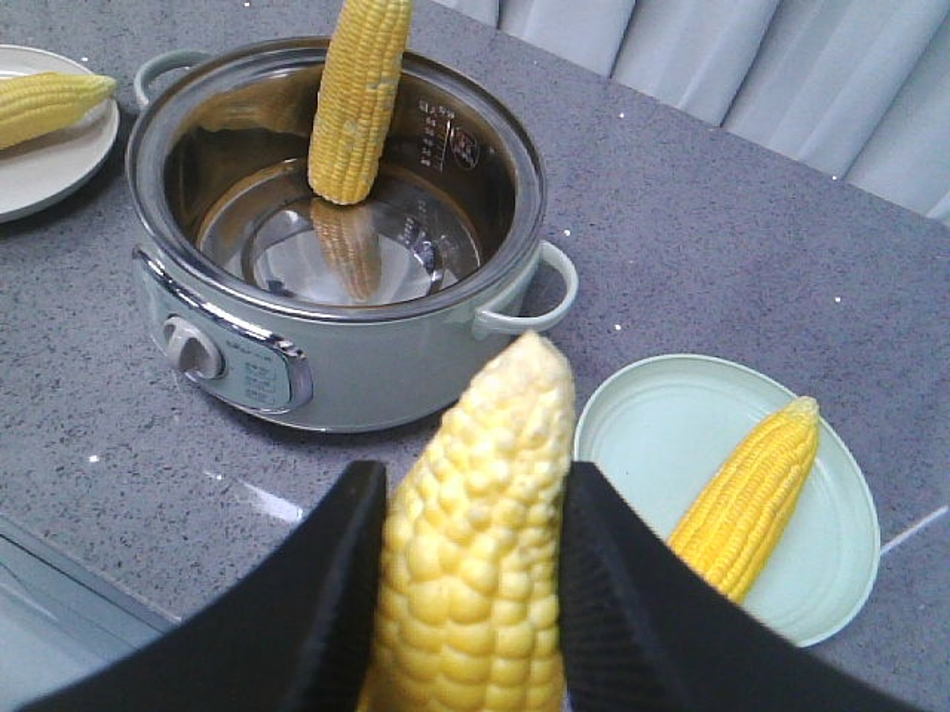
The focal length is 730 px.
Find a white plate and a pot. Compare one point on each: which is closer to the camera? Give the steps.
White plate: pixel (40, 169), depth ≈ 55.9 cm
Pot: pixel (308, 337), depth ≈ 37.2 cm
Depths: 37.2 < 55.9
Closer to the camera: pot
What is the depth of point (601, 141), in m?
0.70
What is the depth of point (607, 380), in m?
0.50
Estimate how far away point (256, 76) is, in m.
0.48
